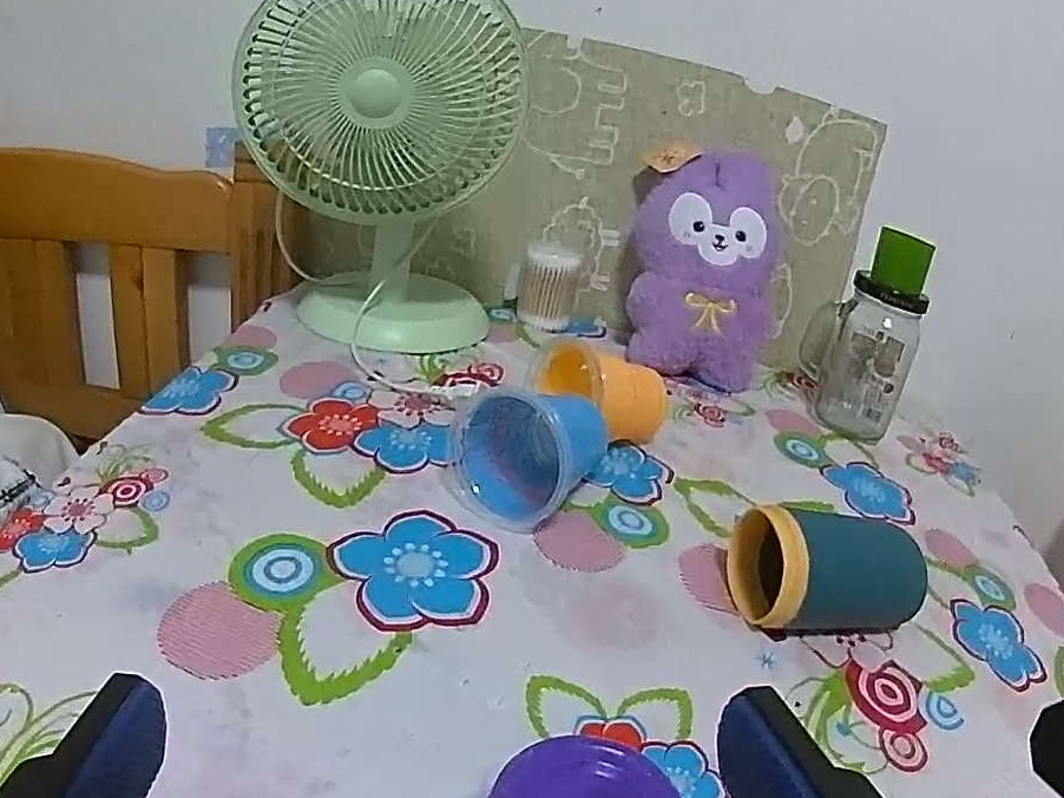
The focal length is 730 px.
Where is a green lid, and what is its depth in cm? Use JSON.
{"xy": [904, 255], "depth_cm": 49.6}
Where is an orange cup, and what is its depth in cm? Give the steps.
Pixel: (629, 394)
Endpoints: (536, 365), (665, 417)
Size in the image = sqrt((665 - 536)**2 + (417 - 365)**2) = 139 px
Actual size ~ 9.7 cm
Distance from the camera = focal length * actual size / size in the image = 730 * 9.7 / 139 = 50.9 cm
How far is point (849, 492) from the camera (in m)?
0.488
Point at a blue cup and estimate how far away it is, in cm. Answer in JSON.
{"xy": [524, 447], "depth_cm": 43.1}
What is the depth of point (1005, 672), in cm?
32.9
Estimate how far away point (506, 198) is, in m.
0.679
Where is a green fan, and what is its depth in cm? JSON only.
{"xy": [380, 74], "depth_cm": 43.9}
